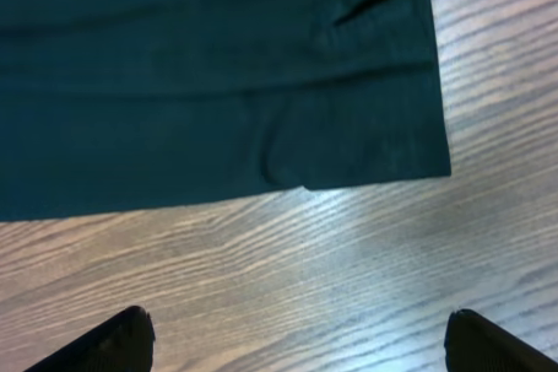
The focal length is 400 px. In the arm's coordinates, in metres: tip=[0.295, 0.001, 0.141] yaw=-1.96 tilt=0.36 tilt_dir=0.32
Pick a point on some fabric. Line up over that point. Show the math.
Fabric: at (128, 86)
Spot straight below the gripper: (358, 203)
Gap right in the image ≈ -0.157 m
Gap up in the image ≈ 0.071 m
Image right, in the arm's axes = (cos(yaw), sin(yaw)) = (cos(-1.96), sin(-1.96)) = (-0.379, -0.925)
Image up, in the arm's axes = (-sin(yaw), cos(yaw)) = (0.925, -0.379)
Move = gap right × image right + gap up × image up = -0.157 × (-0.379, -0.925) + 0.071 × (0.925, -0.379) = (0.125, 0.118) m
New position = tip + move = (0.295, 0.001) + (0.125, 0.118) = (0.420, 0.119) m
Distance to move = √(0.125² + 0.118²) = 0.172 m
Lined up to begin with (within 0.02 m)? 0.172 ≥ 0.02, so no
